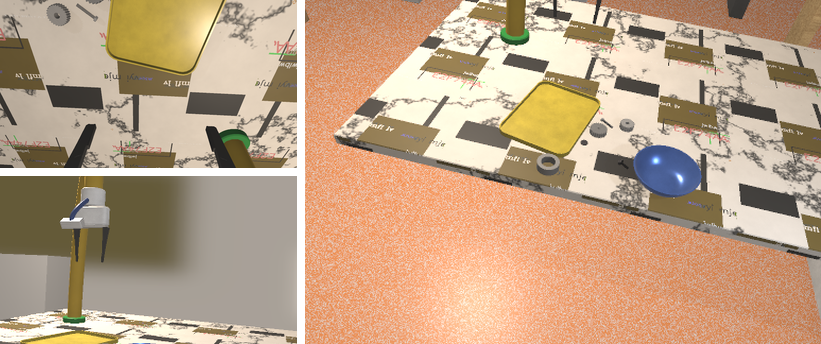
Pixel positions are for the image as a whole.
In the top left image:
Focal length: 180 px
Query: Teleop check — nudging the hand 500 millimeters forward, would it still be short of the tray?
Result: no
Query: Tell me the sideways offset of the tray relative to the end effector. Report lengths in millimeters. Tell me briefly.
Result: 18 millimeters right to line up with the tray.
